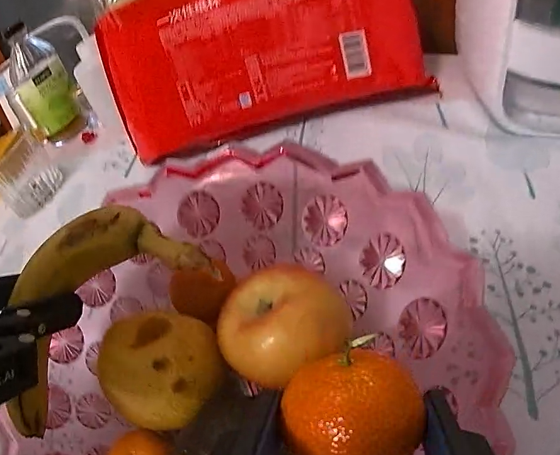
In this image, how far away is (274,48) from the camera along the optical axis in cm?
30.3

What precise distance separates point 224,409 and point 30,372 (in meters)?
0.088

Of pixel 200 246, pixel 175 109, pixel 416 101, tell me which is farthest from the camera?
pixel 416 101

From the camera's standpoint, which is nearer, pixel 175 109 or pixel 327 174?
pixel 327 174

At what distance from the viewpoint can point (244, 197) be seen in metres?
0.243

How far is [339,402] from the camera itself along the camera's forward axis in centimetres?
9.6

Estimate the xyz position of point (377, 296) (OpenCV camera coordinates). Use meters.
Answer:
(0.050, 0.035, 0.192)

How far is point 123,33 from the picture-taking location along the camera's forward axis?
0.284m

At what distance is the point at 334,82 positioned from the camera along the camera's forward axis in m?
0.321

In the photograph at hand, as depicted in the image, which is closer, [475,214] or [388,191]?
[388,191]

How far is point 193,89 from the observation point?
0.314 metres

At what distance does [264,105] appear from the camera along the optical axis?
325 millimetres

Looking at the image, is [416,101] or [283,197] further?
[416,101]

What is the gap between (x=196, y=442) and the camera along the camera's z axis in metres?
0.149

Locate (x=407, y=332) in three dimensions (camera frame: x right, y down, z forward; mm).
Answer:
(60, 50, 172)

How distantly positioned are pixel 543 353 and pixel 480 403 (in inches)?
3.78

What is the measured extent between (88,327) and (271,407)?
0.172 m

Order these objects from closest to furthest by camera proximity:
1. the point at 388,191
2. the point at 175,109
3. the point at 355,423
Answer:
the point at 355,423
the point at 388,191
the point at 175,109

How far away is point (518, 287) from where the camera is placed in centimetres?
20.7

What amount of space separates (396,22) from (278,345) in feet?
0.955

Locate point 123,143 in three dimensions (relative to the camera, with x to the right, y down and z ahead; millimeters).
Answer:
(-188, -105, 428)

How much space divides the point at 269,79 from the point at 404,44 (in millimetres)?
123

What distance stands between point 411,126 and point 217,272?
0.736ft
